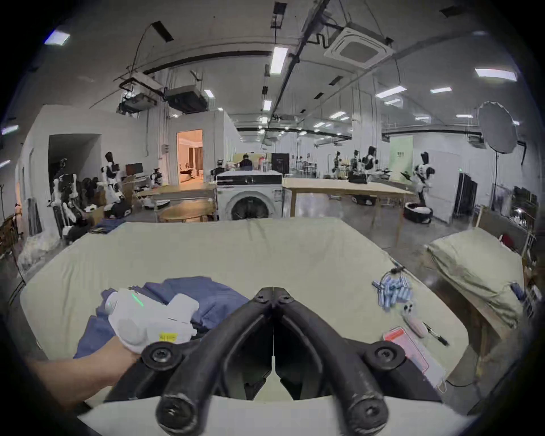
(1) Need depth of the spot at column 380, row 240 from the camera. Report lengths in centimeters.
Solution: 195.6cm.
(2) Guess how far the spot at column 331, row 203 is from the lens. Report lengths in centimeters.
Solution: 403.1cm.
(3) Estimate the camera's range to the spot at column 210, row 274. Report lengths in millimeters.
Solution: 526mm.
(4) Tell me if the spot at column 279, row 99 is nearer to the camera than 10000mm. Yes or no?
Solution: Yes.
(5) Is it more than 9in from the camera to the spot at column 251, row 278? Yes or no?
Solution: Yes.
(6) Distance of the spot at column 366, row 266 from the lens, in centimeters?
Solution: 57.0cm.
